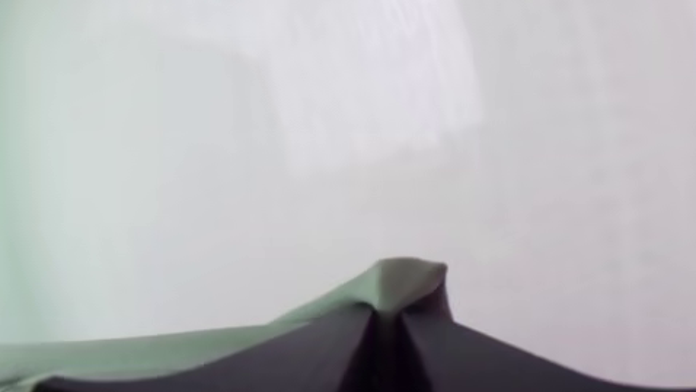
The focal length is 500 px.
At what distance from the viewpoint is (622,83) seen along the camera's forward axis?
15.98 inches

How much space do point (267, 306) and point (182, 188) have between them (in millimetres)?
168

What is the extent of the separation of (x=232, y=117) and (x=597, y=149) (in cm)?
37.8

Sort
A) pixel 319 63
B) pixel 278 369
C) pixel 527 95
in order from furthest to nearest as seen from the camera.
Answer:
1. pixel 319 63
2. pixel 527 95
3. pixel 278 369

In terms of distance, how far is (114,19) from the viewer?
57.6cm

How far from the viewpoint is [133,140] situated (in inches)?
22.99

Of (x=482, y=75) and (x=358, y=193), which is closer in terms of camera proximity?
(x=482, y=75)

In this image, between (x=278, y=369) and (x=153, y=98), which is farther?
(x=153, y=98)

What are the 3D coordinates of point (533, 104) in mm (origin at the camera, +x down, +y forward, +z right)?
(-85, 436, 171)

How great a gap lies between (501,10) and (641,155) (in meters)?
0.19

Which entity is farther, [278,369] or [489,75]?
[489,75]

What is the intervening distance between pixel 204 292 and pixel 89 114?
286 millimetres

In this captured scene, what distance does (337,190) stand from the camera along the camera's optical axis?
19.96 inches

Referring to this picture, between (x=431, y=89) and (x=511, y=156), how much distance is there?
9.9 cm

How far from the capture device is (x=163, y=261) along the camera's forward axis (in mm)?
588

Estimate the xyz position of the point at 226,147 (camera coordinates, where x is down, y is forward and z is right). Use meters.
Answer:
(-0.052, 0.542, -0.135)

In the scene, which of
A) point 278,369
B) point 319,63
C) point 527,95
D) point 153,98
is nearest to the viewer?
point 278,369

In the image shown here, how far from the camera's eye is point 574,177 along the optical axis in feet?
1.42

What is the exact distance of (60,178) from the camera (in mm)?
636

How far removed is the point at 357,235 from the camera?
50.6 centimetres

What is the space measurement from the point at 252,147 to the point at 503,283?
295 mm

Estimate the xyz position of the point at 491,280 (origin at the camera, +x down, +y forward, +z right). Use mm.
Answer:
(83, 469, 138)

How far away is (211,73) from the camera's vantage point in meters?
0.54
